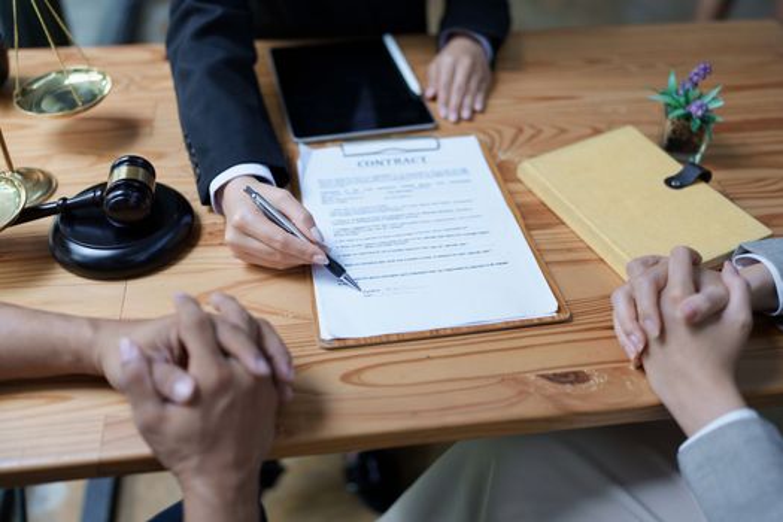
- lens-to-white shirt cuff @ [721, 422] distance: 86.8cm
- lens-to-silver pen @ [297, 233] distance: 96.0cm
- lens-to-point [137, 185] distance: 96.5cm
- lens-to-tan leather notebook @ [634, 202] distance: 103.6cm
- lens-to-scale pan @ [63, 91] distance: 111.3cm
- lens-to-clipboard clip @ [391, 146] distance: 112.0cm
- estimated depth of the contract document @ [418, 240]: 100.3cm
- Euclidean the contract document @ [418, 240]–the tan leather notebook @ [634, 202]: 22.0cm
